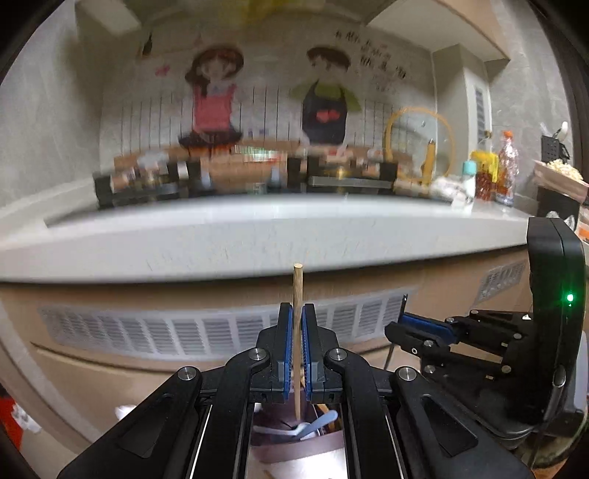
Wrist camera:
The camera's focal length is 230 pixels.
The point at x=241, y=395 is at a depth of 5.6 centimeters.
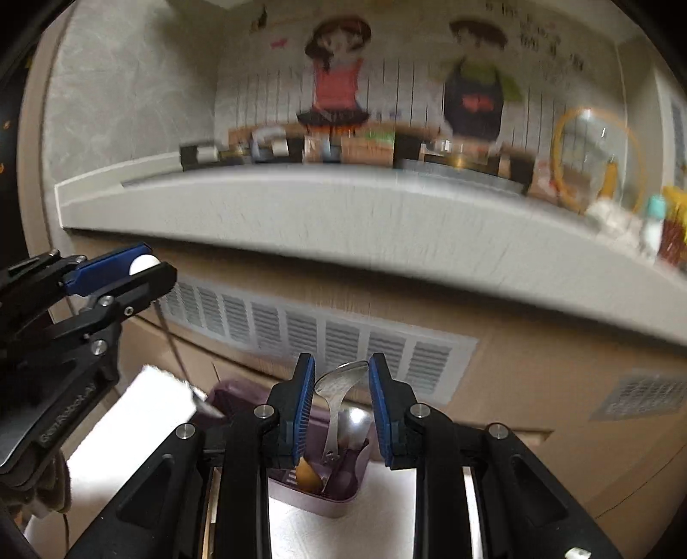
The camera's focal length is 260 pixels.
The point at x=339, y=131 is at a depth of 64.7 centimeters.
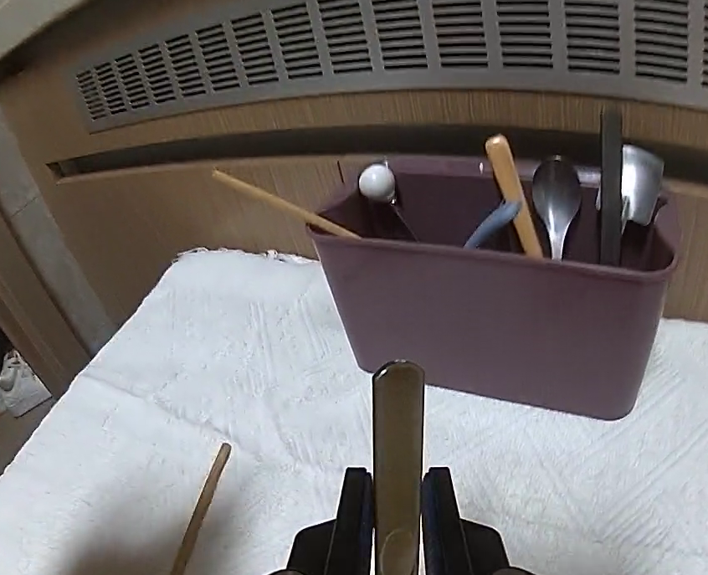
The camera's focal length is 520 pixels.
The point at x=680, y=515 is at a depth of 19.7 centimeters.
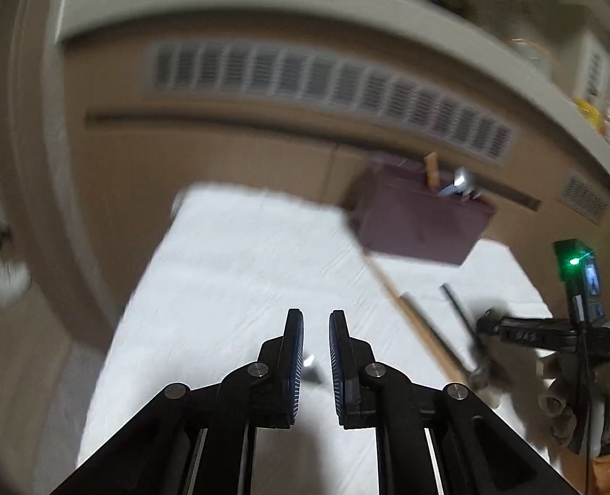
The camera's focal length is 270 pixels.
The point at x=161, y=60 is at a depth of 26.6 centimeters.
